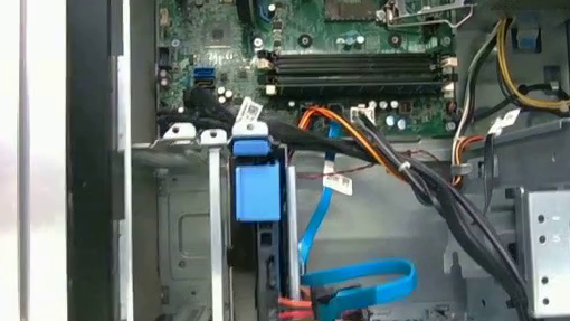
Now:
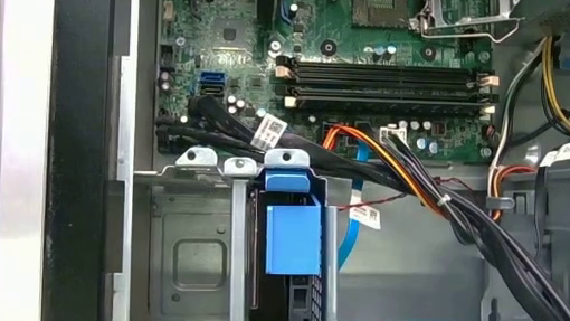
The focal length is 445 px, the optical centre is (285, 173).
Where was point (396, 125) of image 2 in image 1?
[365, 105]
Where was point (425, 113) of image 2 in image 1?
[392, 94]
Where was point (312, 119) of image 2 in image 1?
[291, 104]
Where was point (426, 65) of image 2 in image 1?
[393, 51]
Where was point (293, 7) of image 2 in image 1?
[271, 7]
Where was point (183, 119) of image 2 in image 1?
[180, 109]
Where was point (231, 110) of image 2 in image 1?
[221, 100]
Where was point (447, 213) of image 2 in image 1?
[407, 178]
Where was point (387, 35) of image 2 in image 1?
[357, 26]
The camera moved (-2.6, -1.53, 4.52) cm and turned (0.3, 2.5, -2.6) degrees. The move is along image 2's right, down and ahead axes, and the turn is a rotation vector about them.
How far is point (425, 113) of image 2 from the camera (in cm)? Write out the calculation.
In image 1: (392, 94)
Lens distortion: small
With the camera's turn undone = (392, 94) rotated by (-0.3, -2.5, 2.6) degrees = (375, 102)
Parallax in x = 375 - 425 = -50 px
Pixels from centre = 375 - 285 = 90 px
Depth = (focal length × move right - pixels from centre × move ahead) / parallax = (445 × (-2.6) - 90 × 4.52) / (-50) = (-1157 - 406.8) / (-50) = -1563.8 / (-50) = 31.3 cm
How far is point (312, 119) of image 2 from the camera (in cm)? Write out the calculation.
In image 1: (291, 104)
Lens distortion: small
With the camera's turn undone = (291, 104) rotated by (-0.3, -2.5, 2.6) degrees = (275, 106)
Parallax in x = 275 - 312 = -37 px
Pixels from centre = 275 - 285 = -10 px
Depth = (focal length × move right - pixels from centre × move ahead) / parallax = (445 × (-2.6) - (-10) × 4.52) / (-37) = (-1157 - (-45.2)) / (-37) = -1111.8 / (-37) = 30.0 cm
